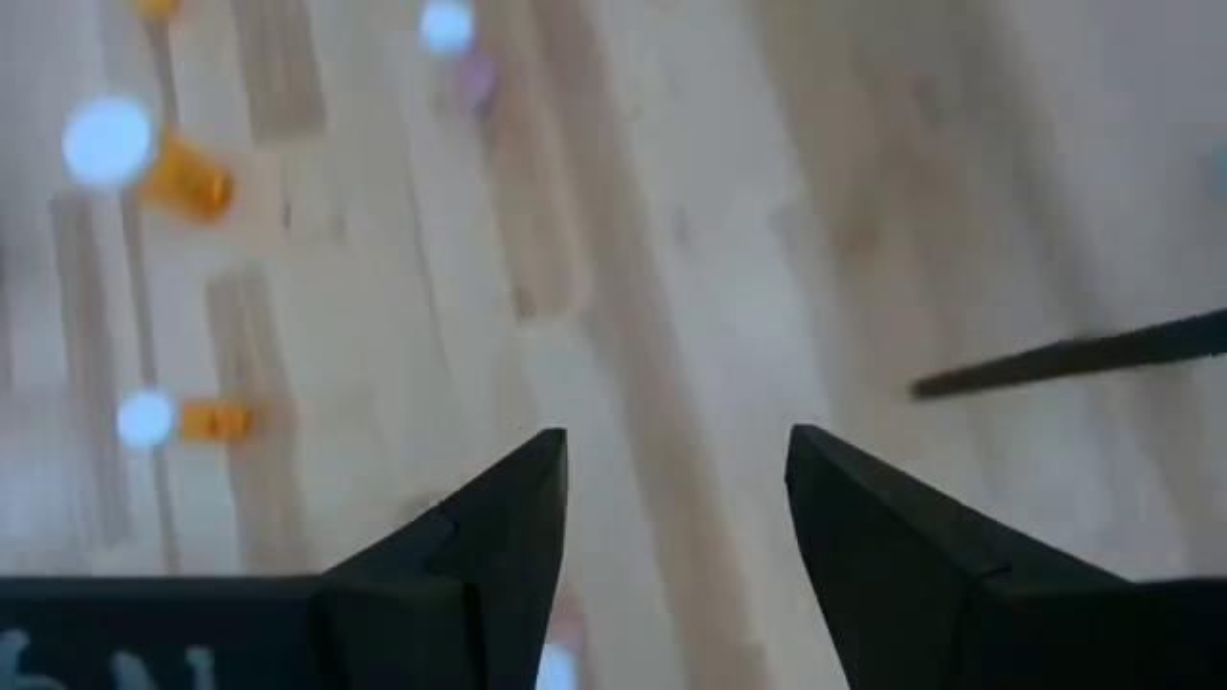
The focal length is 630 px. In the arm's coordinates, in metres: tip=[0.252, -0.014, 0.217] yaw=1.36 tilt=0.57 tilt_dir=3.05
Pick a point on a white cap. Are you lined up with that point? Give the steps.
White cap: at (108, 131)
Where the gripper would land: (677, 468)
Gap right in the image ~ -0.278 m
Gap up in the image ~ 0.163 m
Image right, in the arm's axes = (cos(yaw), sin(yaw)) = (cos(1.36), sin(1.36)) = (0.209, 0.978)
Image up, in the arm's axes = (-sin(yaw), cos(yaw)) = (-0.978, 0.209)
Move = gap right * image right + gap up * image up = -0.278 * (0.209, 0.978) + 0.163 * (-0.978, 0.209) = (-0.218, -0.238) m
Target = tip + move = (0.252, -0.014) + (-0.218, -0.238) = (0.034, -0.252) m
Distance to move = sqrt((-0.218)**2 + (-0.238)**2) = 0.323 m
Lined up (within 0.02 m)? 0.323 >= 0.02, so no
